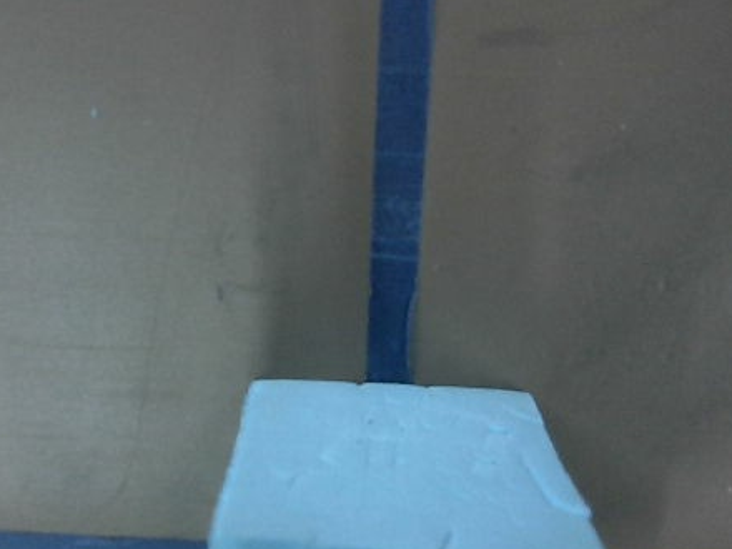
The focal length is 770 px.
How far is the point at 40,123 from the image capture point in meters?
0.15

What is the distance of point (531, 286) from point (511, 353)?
0.050 ft

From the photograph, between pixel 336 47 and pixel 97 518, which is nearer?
pixel 336 47

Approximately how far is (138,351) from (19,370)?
2.8 cm

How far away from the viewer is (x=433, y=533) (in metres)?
0.12

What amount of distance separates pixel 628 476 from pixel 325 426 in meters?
0.07

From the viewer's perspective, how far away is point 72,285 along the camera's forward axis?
0.16m

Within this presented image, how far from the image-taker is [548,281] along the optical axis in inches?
6.35

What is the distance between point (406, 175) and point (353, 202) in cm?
1.2

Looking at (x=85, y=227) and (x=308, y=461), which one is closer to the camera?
(x=308, y=461)

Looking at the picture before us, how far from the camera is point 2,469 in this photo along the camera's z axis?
0.574 feet

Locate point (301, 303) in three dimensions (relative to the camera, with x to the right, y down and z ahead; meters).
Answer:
(-0.014, 0.006, 0.163)

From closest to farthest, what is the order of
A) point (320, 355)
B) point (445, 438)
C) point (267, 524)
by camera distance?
1. point (267, 524)
2. point (445, 438)
3. point (320, 355)

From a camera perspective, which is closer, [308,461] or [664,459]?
[308,461]

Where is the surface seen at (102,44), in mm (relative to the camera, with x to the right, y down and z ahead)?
(-51, -44, 147)

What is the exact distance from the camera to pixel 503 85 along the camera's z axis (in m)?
0.15

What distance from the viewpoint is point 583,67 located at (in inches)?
5.85

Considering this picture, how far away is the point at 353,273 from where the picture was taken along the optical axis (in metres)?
0.16

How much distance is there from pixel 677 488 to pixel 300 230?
103 mm

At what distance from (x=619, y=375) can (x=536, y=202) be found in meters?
0.04

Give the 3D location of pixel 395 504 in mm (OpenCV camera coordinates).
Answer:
(5, 37, 123)

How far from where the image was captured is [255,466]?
13.0 centimetres

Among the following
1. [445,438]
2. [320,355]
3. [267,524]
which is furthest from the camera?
[320,355]
